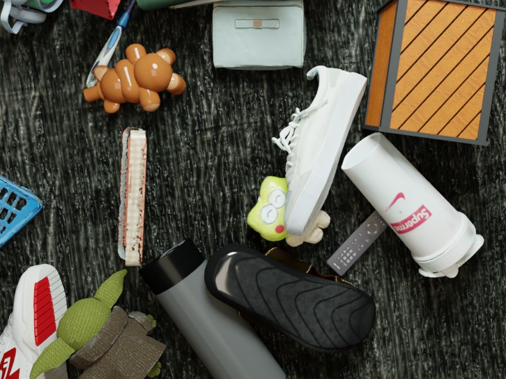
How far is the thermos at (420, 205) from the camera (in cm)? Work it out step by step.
Opposite edges: (361, 139), (460, 266)
Physical size across the line of sight ≈ 22.1 cm
Size in pixels = √((460 − 361)² + (266 − 139)²) = 161 px
Focal length ≈ 640 px
Depth = focal length × physical size / size in pixels = 640 × 22.1 / 161 = 87.9 cm
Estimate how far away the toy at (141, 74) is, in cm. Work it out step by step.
Opposite edges: (83, 90), (184, 89)
Physical size across the line of sight ≈ 13.8 cm
Size in pixels = √((184 − 83)² + (90 − 89)²) = 101 px
Depth = focal length × physical size / size in pixels = 640 × 13.8 / 101 = 87.4 cm
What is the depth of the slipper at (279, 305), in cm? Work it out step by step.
Opposite edges: (204, 271), (370, 332)
Physical size across the line of sight ≈ 24.5 cm
Size in pixels = √((370 − 204)² + (332 − 271)²) = 177 px
Depth = focal length × physical size / size in pixels = 640 × 24.5 / 177 = 88.6 cm
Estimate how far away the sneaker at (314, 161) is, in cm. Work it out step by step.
Opposite edges: (344, 70), (287, 232)
Physical size across the line of sight ≈ 23.4 cm
Size in pixels = √((344 − 287)² + (232 − 70)²) = 172 px
Depth = focal length × physical size / size in pixels = 640 × 23.4 / 172 = 87.1 cm
